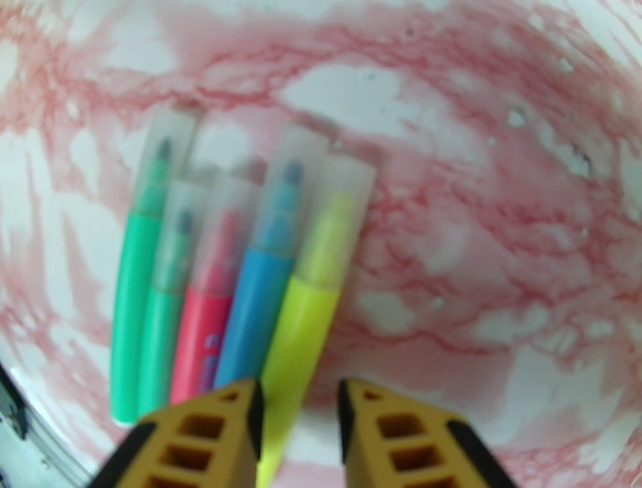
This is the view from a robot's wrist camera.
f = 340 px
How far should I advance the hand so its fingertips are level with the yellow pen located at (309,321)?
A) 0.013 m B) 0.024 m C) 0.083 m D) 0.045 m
A) 0.013 m
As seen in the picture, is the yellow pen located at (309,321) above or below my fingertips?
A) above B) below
A) above
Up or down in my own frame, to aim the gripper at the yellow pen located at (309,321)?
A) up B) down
A) up
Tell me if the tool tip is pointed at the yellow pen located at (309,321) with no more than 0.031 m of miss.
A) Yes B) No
A) Yes
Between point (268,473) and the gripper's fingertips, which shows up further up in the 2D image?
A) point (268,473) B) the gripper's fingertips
B) the gripper's fingertips
